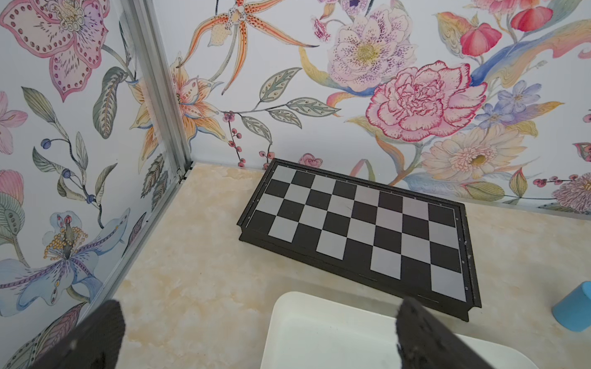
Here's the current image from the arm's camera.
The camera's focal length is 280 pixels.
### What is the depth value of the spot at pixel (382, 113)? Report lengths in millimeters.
472 millimeters

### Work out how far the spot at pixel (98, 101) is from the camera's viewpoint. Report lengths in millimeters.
360 millimeters

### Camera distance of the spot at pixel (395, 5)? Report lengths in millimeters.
367 millimeters

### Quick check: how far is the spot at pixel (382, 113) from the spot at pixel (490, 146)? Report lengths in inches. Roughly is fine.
7 inches

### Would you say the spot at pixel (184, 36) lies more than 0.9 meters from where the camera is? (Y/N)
N

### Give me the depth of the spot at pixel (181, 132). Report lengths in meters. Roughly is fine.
0.54 meters

